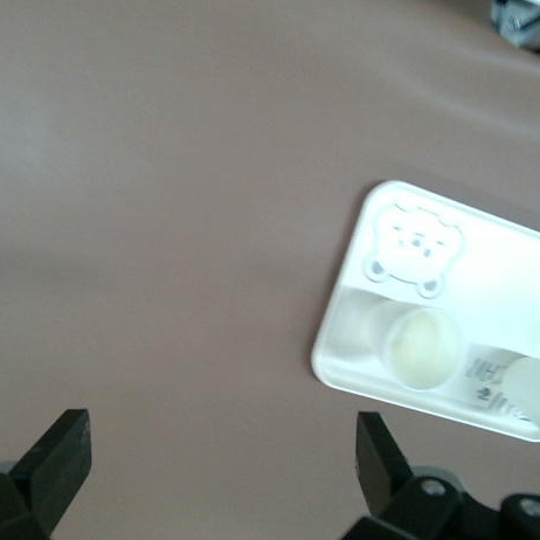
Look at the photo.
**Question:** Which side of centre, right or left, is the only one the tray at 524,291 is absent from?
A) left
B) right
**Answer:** A)

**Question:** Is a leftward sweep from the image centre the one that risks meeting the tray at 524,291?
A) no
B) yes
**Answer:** A)

